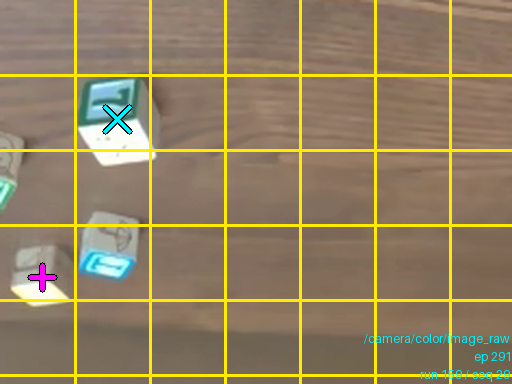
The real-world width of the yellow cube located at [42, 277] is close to 0.035 m.
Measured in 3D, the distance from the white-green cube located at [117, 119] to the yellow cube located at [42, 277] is 0.182 m.
